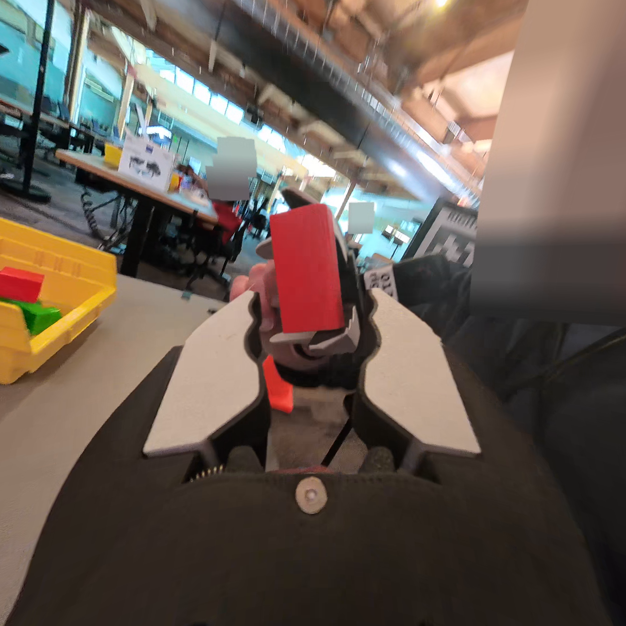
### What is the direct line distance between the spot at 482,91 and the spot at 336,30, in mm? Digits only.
1961

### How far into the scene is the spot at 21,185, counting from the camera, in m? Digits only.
2.70

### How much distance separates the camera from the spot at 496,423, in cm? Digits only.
7

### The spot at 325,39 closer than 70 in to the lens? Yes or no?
no

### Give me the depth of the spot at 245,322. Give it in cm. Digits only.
10

